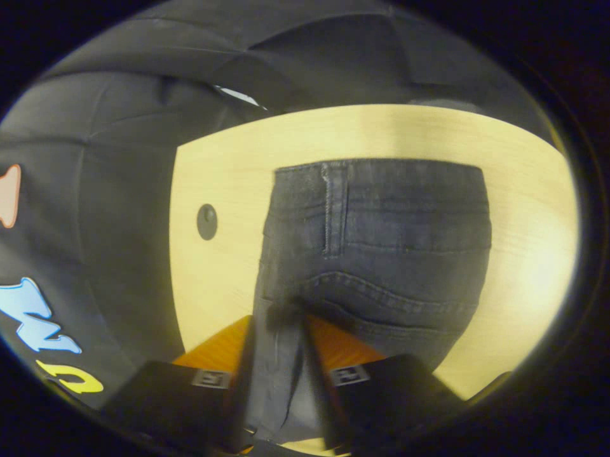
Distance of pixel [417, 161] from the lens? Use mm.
122 millimeters
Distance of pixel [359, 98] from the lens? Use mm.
490 millimeters
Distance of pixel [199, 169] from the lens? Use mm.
252 millimeters
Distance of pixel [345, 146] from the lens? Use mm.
151 millimeters
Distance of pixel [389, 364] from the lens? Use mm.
65 millimeters
